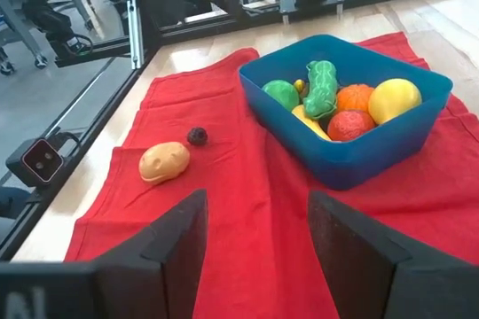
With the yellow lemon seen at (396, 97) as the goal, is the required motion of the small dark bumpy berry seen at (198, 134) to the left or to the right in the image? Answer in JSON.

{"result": "right"}

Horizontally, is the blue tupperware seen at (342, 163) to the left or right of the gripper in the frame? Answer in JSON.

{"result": "right"}

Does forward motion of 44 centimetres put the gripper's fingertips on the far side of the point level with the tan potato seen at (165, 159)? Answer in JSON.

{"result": true}

